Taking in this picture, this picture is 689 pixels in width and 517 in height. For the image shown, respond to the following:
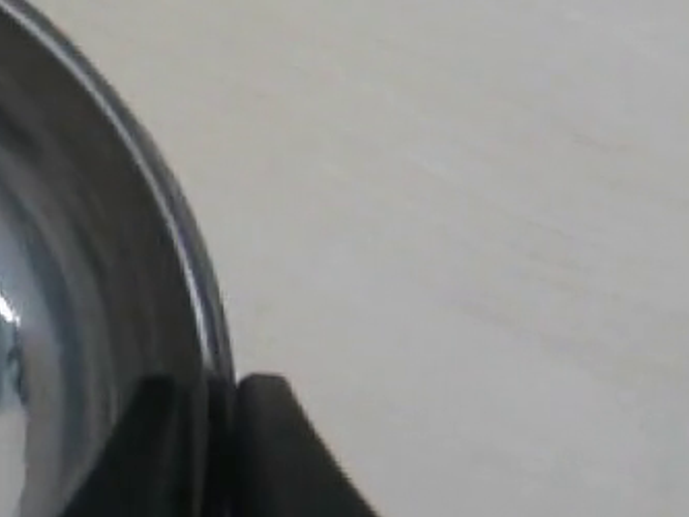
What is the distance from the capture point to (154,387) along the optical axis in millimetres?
114

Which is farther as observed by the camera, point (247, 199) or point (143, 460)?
point (247, 199)

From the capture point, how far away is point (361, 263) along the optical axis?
20.9cm

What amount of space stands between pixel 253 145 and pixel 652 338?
0.088m

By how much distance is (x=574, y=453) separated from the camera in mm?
209

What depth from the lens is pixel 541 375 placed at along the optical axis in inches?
8.27

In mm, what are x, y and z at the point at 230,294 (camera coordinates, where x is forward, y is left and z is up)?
(206, 23, -7)

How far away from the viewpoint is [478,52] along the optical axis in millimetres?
215

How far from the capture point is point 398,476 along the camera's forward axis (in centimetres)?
20.5

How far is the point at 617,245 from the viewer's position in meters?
0.214

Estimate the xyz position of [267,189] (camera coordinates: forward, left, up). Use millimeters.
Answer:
(209, 16, 14)

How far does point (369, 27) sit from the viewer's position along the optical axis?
0.214 metres

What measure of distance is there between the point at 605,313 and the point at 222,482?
12.1 cm

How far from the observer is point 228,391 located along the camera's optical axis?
0.114m

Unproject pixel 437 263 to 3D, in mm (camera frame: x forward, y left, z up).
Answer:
(210, -19, -1)

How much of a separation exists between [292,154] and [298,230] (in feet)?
0.052

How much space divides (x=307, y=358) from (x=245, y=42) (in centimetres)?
6.7

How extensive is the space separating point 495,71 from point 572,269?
43 millimetres

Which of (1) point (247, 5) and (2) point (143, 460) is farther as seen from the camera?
(1) point (247, 5)

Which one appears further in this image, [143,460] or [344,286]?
[344,286]

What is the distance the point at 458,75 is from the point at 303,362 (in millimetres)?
68
